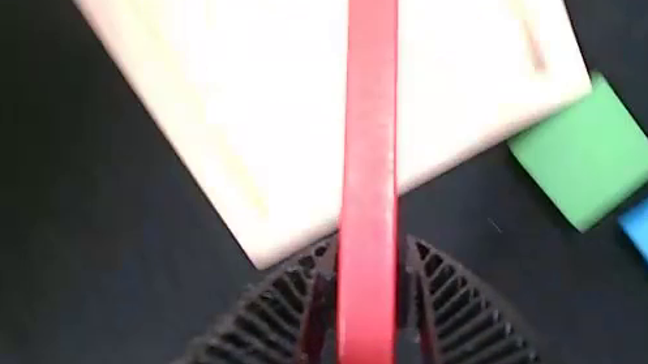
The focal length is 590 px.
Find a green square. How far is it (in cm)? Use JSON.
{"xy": [589, 157], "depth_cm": 19.2}
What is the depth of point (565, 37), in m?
0.18
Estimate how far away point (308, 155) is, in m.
0.19
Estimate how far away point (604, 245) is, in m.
0.21
